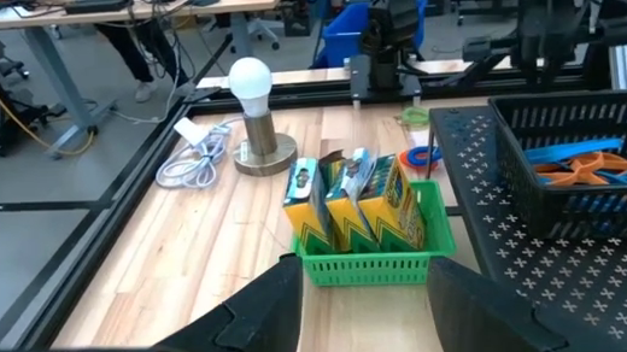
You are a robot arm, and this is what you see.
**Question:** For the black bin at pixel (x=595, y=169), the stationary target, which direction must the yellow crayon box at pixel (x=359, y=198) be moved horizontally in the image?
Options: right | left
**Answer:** right

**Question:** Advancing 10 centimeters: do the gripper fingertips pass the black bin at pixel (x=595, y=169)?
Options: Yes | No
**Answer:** No

